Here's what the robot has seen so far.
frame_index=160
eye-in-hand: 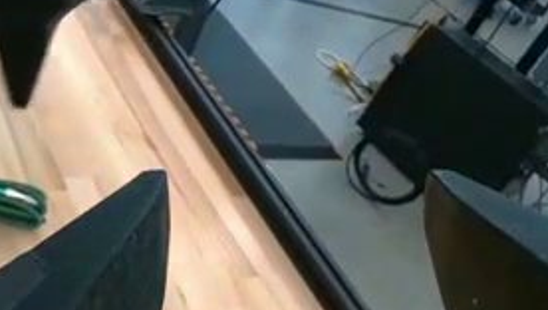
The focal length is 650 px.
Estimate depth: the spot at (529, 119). 2.37 m
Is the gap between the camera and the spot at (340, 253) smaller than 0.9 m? no
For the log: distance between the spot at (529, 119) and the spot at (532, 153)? 0.18 m
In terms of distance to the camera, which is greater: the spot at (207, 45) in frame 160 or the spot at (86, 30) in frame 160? the spot at (207, 45) in frame 160
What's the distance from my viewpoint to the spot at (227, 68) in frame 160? 2.73 m
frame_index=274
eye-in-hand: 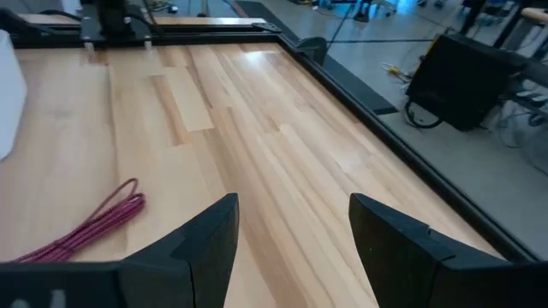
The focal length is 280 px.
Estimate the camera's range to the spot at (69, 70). 0.47 m
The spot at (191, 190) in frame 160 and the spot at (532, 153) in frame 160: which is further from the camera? the spot at (532, 153) in frame 160
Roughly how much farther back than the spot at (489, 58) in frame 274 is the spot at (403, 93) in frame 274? 0.68 m
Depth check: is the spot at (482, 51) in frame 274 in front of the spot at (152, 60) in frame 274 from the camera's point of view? no
